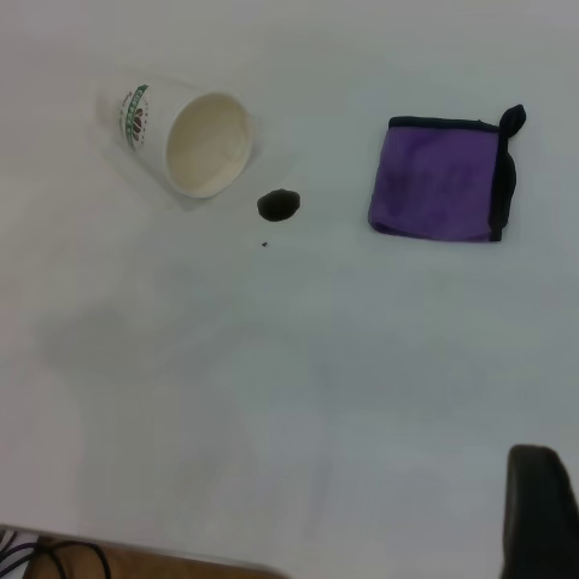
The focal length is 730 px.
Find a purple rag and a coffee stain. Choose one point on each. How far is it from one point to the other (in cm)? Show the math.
Purple rag: at (440, 193), depth: about 59.3 cm
Coffee stain: at (279, 204), depth: about 61.0 cm
Difference in the image plane: about 13.3 cm
Depth difference = 61.0 - 59.3 = 1.7 cm
Total distance = sqrt(difference in the image plane^2 + depth difference^2) = sqrt(13.3^2 + 1.7^2) = 13.4 cm
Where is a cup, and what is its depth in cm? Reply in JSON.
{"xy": [187, 139], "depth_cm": 60.1}
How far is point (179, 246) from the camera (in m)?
0.594
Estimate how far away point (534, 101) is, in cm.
64.8
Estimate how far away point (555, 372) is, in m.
0.510
